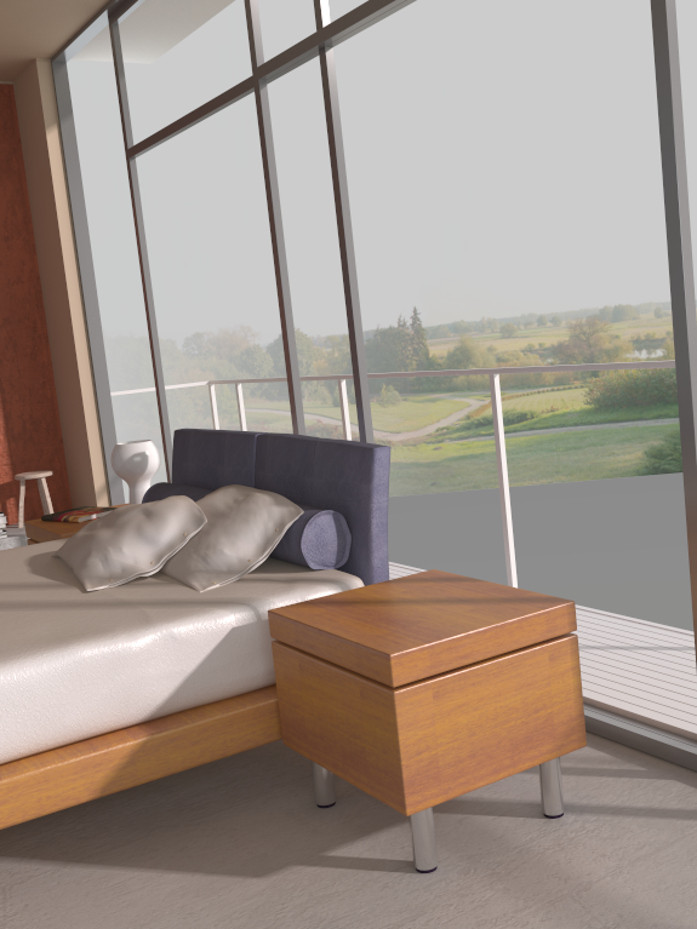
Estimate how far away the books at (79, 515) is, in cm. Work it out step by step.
Opposite edges: (41, 518), (118, 506)
Physical size ≈ 37.0 cm
Size in the image = √((118 − 41)² + (518 − 506)²) = 78 px
Focal length ≈ 1070 px
Distance from the camera = focal length × physical size / size in the image = 1070 × 37.0 / 78 = 507.6 cm
